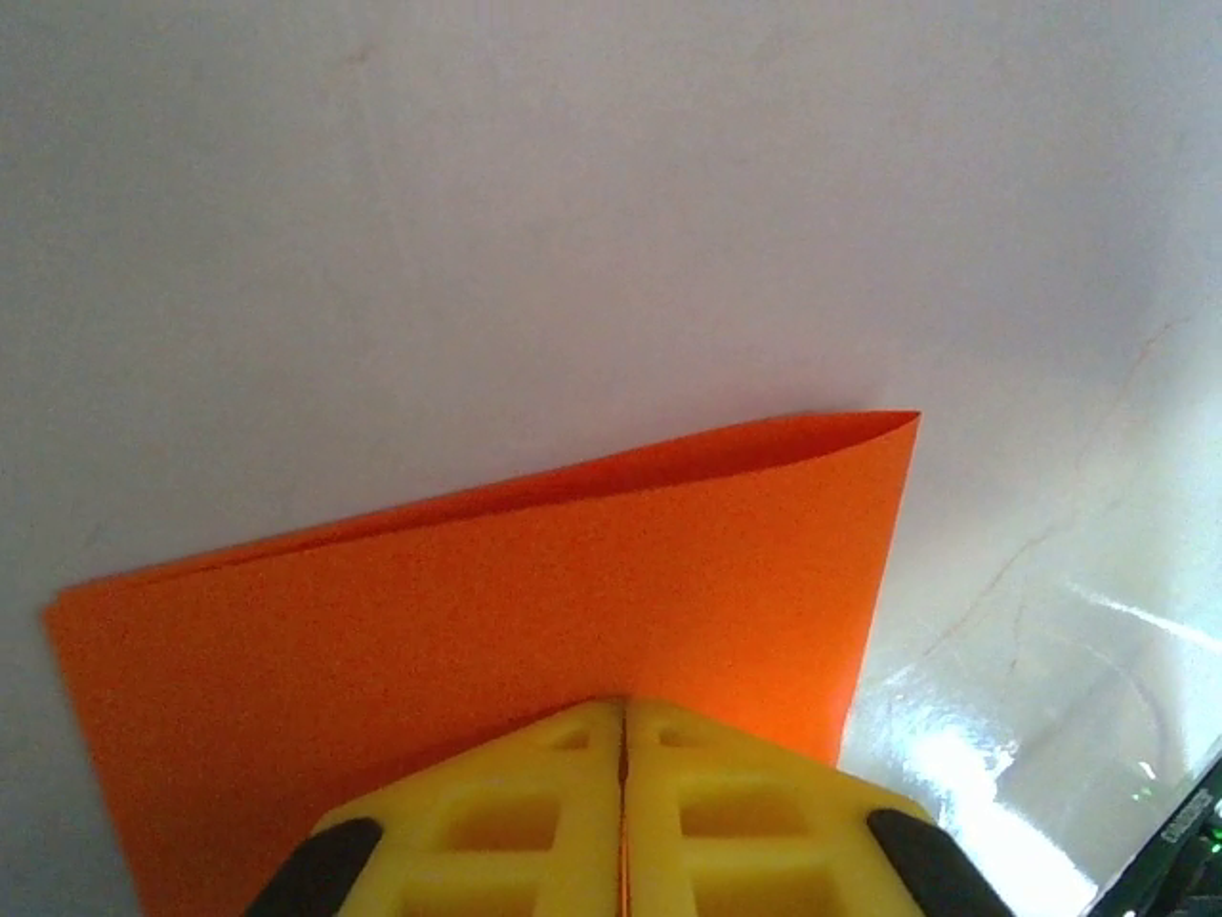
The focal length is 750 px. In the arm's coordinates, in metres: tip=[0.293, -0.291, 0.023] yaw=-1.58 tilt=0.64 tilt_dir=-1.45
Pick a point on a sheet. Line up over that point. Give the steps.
Sheet: pixel (516, 593)
Spot straight below the gripper: (599, 713)
Offset right in the picture ≈ -0.012 m
Offset up in the picture ≈ 0.024 m
Picture right, in the arm's axes = (cos(yaw), sin(yaw)) = (cos(-1.58), sin(-1.58)) = (-0.009, -1.000)
Picture up, in the arm's axes = (-sin(yaw), cos(yaw)) = (1.000, -0.009)
Move = offset right × picture right + offset up × picture up = -0.012 × (-0.009, -1.000) + 0.024 × (1.000, -0.009) = (0.024, 0.012) m
New position = tip + move = (0.293, -0.291) + (0.024, 0.012) = (0.317, -0.279) m
Length of the move = √(0.024² + 0.012²) = 0.027 m
Lined up before the move (within 0.02 m)? 0.027 ≥ 0.02, so no
